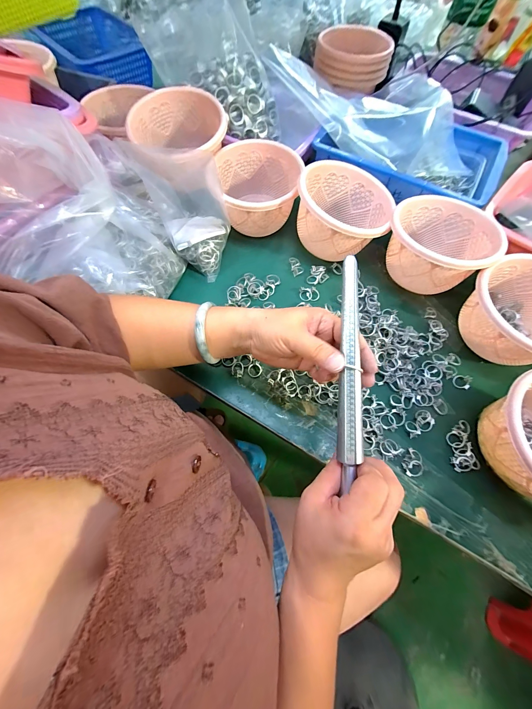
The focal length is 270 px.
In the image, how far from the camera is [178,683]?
128 millimetres

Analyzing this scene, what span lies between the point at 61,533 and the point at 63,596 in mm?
26

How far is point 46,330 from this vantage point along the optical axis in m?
0.21

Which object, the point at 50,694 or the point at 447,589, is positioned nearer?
the point at 50,694

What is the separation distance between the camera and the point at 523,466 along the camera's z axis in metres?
0.26

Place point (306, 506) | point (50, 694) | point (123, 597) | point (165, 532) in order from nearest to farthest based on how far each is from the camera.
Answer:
point (50, 694) → point (123, 597) → point (165, 532) → point (306, 506)

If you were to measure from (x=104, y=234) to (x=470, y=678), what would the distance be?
4.702ft

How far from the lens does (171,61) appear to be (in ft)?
2.37

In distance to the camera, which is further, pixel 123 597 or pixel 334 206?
pixel 334 206

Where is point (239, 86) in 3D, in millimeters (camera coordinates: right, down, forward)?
(-43, -433, 431)

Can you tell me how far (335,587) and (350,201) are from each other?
0.52 meters

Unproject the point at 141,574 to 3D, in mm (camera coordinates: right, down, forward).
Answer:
(-67, 118, 143)

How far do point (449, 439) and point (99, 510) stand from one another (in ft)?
1.23

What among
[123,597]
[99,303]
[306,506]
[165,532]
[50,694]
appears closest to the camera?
[50,694]

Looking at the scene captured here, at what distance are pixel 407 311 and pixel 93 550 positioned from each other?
448 mm

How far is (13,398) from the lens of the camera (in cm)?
14.8

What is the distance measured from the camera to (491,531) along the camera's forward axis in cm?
29.7

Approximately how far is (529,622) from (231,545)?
43.29 inches

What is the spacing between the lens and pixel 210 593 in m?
0.16

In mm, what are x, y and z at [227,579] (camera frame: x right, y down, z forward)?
(-25, 144, 171)

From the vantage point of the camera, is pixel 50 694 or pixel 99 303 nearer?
pixel 50 694

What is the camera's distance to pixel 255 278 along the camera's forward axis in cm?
43.4

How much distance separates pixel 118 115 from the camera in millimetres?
527
